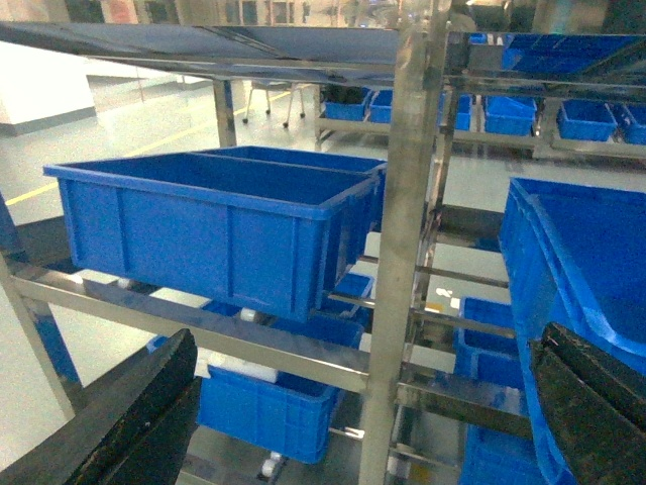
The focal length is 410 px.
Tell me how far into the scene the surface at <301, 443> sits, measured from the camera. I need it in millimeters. About 830 millimeters.
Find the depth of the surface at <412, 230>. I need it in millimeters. About 396 millimeters.
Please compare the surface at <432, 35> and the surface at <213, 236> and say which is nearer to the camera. The surface at <432, 35>.
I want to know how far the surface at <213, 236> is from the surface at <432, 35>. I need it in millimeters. About 391 millimeters.
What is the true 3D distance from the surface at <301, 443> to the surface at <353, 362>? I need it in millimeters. About 404 millimeters.
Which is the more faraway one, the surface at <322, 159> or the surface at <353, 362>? The surface at <322, 159>.
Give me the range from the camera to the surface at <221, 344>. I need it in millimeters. About 570 millimeters.
